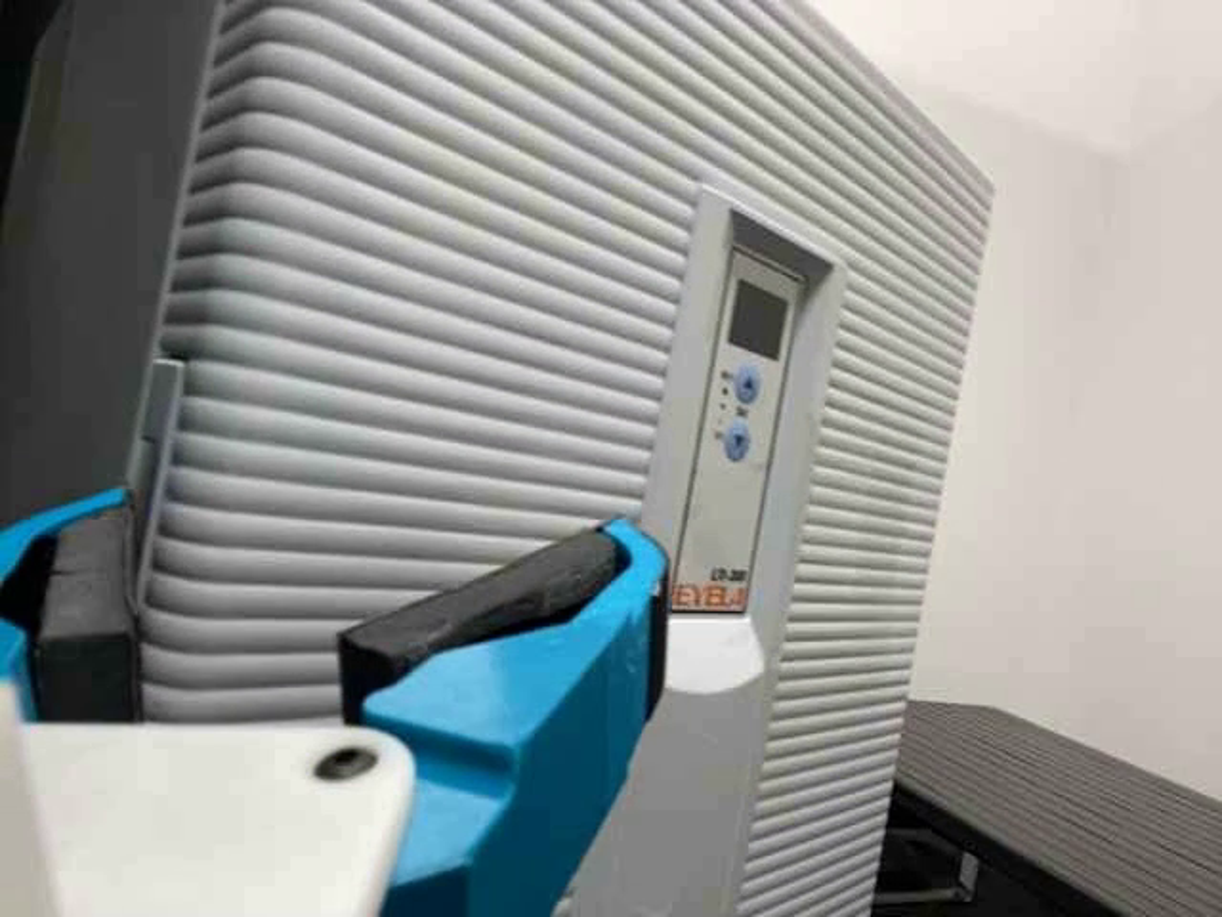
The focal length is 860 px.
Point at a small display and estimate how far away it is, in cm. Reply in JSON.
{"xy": [757, 323], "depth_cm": 27.4}
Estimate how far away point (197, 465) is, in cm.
17.2
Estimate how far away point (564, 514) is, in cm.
22.5
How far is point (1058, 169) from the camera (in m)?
0.84
